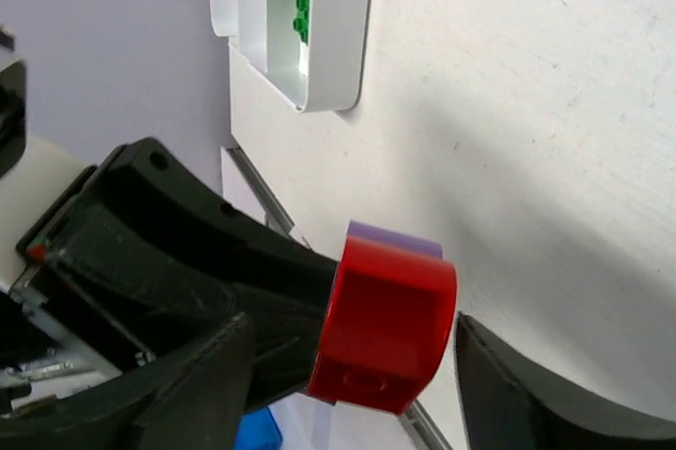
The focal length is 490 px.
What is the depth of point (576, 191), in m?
0.220
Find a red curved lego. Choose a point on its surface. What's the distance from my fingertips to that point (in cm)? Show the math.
Where the fingertips would meet: at (354, 324), depth ≈ 14.9 cm
Red curved lego: at (389, 318), depth ≈ 13.3 cm
Ahead = object depth - fingertip depth = 13.3 - 14.9 = -1.6 cm
Right of the fingertips ≈ 1.0 cm
Down from the fingertips ≈ -0.3 cm
Total distance = √(ahead² + right² + down²) = √((-1.6)² + 1.0² + (-0.3)²) = 1.9 cm
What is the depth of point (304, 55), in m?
0.420
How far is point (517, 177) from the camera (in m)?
0.249
